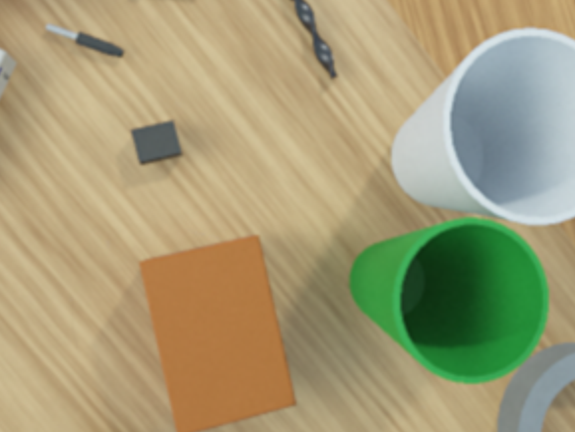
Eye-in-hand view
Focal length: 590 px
[INFO] distance from camera to pixel (325,245): 35.9 cm
[INFO] viewer distance to the cup at pixel (456,297): 32.6 cm
[INFO] the block at pixel (217,335)/pixel (243,62) farther from lens: Pixel (243,62)
